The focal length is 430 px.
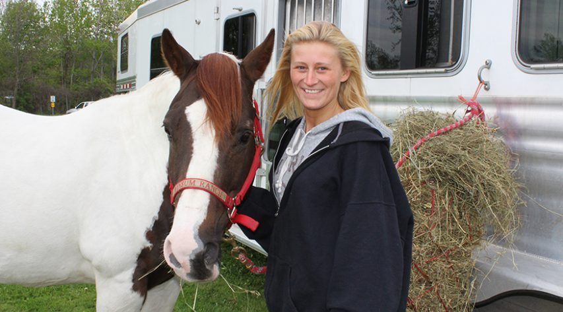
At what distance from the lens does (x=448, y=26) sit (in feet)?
9.19

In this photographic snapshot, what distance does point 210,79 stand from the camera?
5.95ft

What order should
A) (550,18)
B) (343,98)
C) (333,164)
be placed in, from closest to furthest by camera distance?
(333,164)
(343,98)
(550,18)

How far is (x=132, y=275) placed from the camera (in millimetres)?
2250

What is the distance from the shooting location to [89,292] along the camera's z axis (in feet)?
13.7

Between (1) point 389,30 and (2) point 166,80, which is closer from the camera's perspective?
(2) point 166,80

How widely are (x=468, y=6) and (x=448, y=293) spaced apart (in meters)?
1.74

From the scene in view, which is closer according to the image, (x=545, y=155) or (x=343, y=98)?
(x=343, y=98)

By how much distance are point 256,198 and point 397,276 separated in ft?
2.80

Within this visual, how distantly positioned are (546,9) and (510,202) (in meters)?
1.06

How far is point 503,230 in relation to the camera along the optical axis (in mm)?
2424

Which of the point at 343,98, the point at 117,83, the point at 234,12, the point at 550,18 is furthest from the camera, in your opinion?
the point at 117,83

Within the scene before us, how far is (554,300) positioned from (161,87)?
92.5 inches

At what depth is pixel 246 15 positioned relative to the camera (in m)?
4.49

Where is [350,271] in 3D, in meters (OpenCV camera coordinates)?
(0.20, 0.34, 1.25)

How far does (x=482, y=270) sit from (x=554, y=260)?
0.39 meters

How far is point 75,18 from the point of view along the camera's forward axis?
43.8m

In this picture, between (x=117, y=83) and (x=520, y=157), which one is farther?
(x=117, y=83)

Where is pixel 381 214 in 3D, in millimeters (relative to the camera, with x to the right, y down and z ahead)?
(293, 170, 1254)

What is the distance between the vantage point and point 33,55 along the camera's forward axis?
1420 inches

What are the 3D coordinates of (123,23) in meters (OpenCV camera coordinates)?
(-3.40, -2.86, 9.24)

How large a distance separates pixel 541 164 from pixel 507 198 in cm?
26

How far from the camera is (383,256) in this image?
4.07ft
